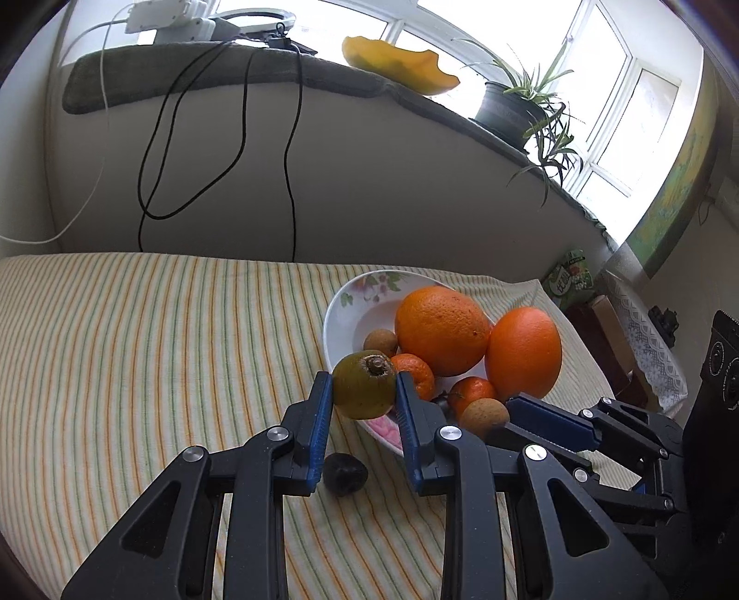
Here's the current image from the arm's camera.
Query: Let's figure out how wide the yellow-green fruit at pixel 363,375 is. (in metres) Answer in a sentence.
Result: The width across the yellow-green fruit at pixel 363,375 works out to 0.026 metres.
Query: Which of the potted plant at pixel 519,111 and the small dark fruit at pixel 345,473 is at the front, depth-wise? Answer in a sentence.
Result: In this photo, of the potted plant at pixel 519,111 and the small dark fruit at pixel 345,473, the one closer to the camera is the small dark fruit.
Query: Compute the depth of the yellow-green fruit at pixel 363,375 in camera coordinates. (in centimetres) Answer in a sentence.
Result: The estimated depth of the yellow-green fruit at pixel 363,375 from the camera is 11.2 centimetres.
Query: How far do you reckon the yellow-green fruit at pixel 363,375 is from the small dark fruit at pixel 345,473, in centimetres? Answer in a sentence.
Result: The 3D distance between the yellow-green fruit at pixel 363,375 and the small dark fruit at pixel 345,473 comes to 6.4 centimetres.
